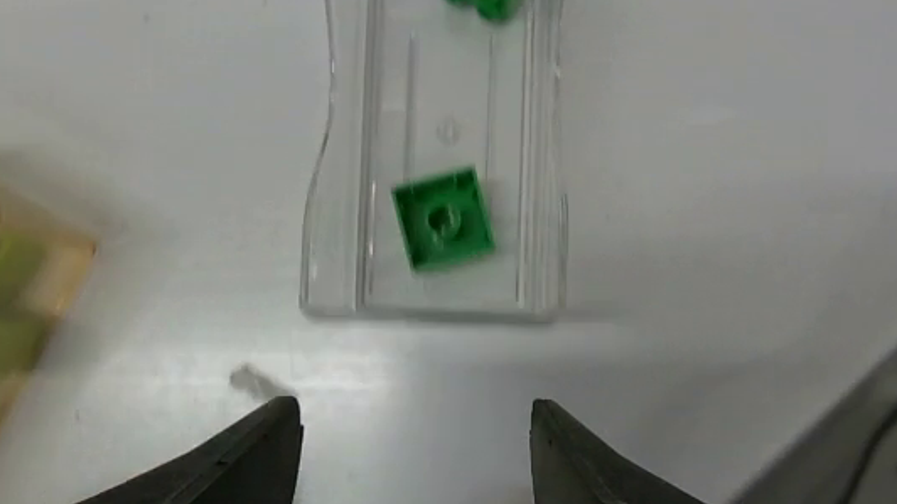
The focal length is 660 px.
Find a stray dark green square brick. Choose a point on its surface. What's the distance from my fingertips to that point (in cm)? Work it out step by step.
Where the fingertips would meet: pixel (412, 415), depth ≈ 14.9 cm
Stray dark green square brick: pixel (444, 218), depth ≈ 24.3 cm
Forward = object depth − fingertip depth = 24.3 − 14.9 = 9.4 cm
Right of the fingertips ≈ 0.8 cm
Down from the fingertips ≈ -6.0 cm
Total distance = √(forward² + right² + down²) = √(9.4² + 0.8² + (-6.0)²) = 11.2 cm
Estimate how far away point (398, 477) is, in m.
0.261
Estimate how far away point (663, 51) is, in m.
0.259
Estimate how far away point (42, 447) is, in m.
0.270
